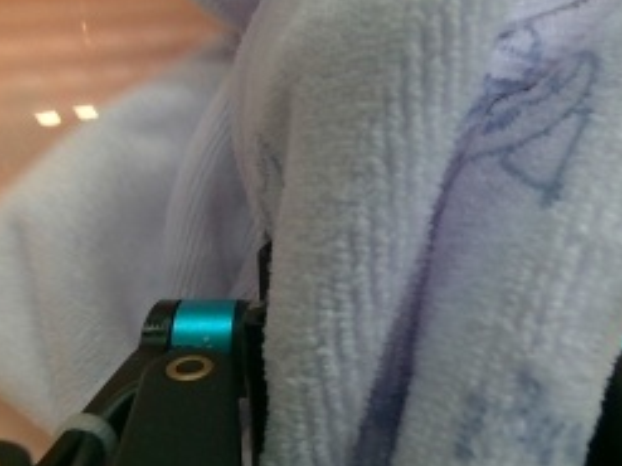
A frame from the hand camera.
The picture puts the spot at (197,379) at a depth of 7.2 cm.
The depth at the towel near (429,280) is 6.5 cm.
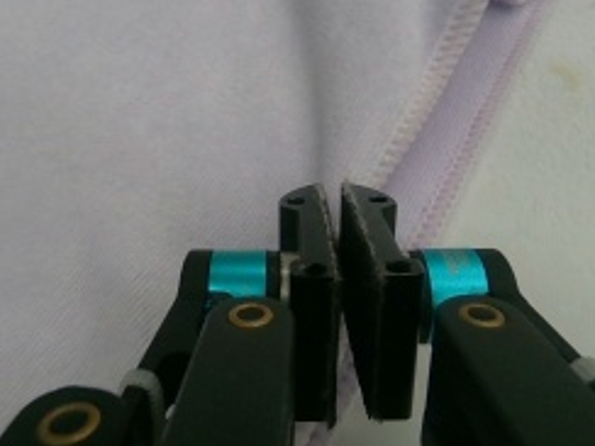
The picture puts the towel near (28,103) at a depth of 14.5 cm.
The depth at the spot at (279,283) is 8.1 cm.
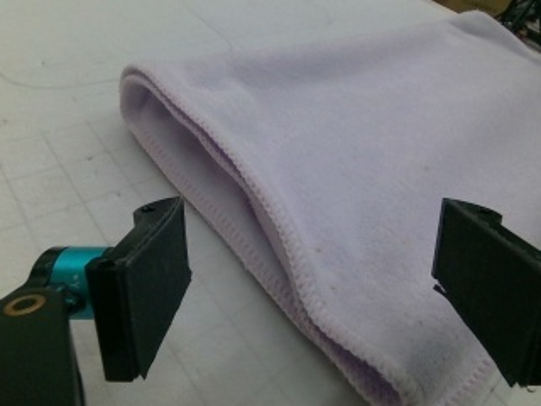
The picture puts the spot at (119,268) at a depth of 6.5 cm.
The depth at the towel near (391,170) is 18.7 cm.
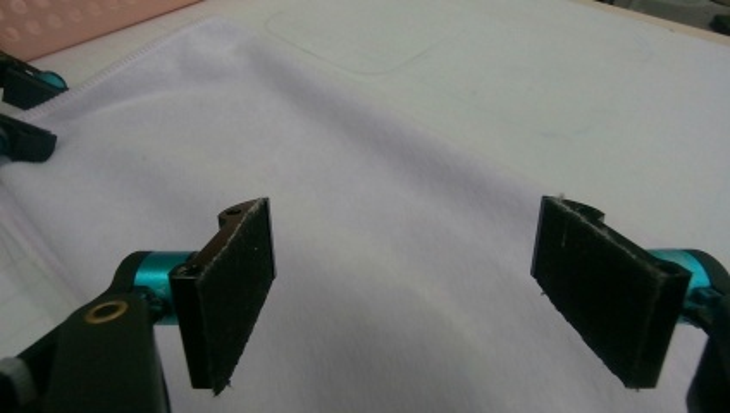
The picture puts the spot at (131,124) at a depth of 24.1 cm.
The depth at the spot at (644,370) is 6.7 cm.
